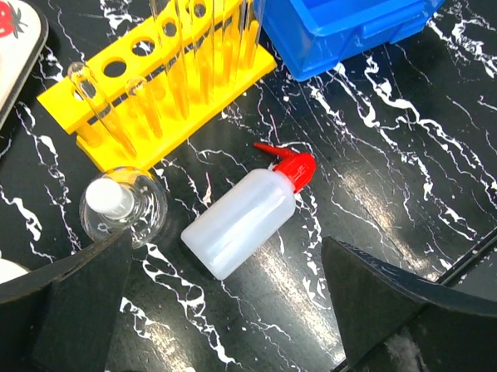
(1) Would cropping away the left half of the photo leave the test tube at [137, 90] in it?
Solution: no
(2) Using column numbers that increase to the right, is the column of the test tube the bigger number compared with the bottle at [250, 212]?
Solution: no
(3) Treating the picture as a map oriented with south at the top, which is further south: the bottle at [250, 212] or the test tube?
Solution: the test tube
